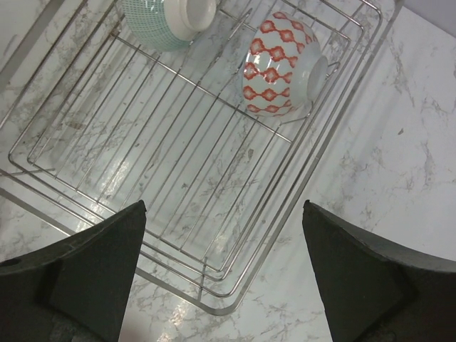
Is the red-and-white drop-patterned bowl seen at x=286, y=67 less than 8cm away from the gripper tips or not? (Y/N) -> N
